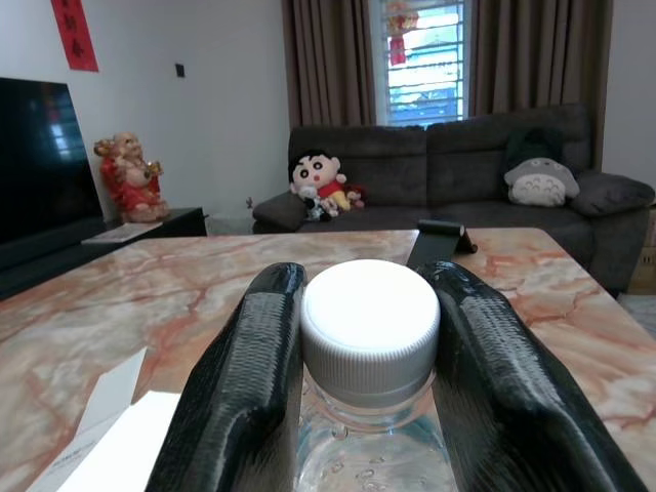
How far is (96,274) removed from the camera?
0.759 metres

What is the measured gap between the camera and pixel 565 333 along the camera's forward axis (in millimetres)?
415

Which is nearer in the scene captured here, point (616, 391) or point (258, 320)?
point (258, 320)

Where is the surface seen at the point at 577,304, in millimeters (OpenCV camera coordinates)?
(277, 71, 468)

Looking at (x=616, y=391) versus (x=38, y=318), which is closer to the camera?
(x=616, y=391)

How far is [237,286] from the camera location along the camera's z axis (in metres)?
0.619

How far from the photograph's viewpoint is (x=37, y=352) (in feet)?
1.588

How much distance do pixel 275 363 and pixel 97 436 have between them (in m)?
0.297

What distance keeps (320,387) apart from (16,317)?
0.686 meters

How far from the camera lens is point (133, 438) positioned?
0.911ft

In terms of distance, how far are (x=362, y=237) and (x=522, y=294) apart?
1.175ft

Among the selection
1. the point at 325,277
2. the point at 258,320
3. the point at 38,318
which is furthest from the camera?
the point at 38,318

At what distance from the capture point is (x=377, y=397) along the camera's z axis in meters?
0.078

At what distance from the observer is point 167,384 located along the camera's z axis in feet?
1.300

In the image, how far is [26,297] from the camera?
67.4cm

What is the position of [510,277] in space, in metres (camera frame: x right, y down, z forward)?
(0.240, 0.047, 0.559)

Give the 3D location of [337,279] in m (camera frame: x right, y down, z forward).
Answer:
(0.001, 0.008, 0.092)

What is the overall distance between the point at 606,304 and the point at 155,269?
2.257 ft

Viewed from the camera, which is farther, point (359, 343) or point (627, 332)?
point (627, 332)

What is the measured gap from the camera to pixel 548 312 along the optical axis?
0.458 meters

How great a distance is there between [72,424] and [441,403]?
15.15 inches

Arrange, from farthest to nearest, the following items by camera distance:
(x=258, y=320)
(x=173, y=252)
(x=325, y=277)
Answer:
(x=173, y=252), (x=325, y=277), (x=258, y=320)
